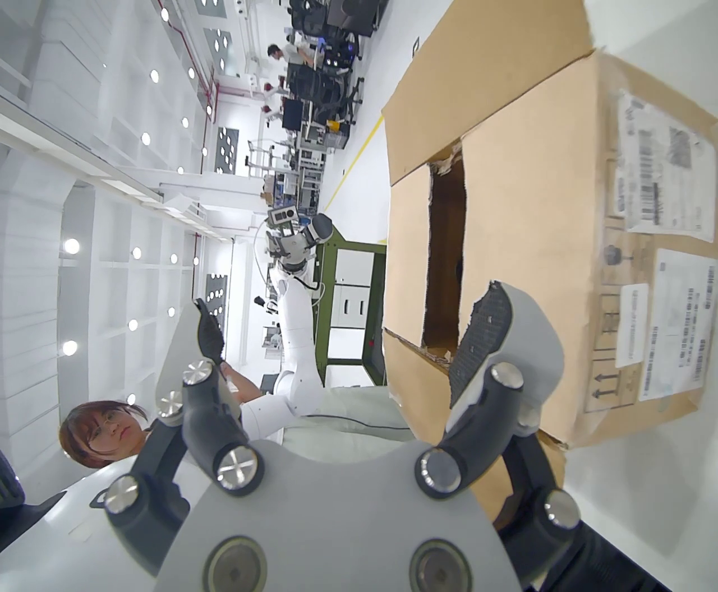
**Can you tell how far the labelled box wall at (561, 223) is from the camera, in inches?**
6.2 in.

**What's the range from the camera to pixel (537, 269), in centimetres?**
17.5 cm.

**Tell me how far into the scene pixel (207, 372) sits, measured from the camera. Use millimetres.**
78 mm.

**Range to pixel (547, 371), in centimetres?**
7.5 cm.

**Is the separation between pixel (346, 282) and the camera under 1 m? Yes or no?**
No.

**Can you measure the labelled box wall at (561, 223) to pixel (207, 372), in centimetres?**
20.2 cm.

